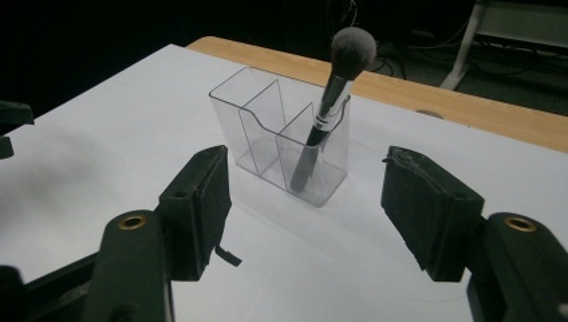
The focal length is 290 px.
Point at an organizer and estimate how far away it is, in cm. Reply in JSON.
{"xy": [265, 103], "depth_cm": 29.6}
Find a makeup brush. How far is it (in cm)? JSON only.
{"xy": [354, 46], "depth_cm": 21.4}
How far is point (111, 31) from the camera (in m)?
0.906
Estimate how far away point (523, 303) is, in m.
0.049
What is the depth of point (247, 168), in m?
0.343
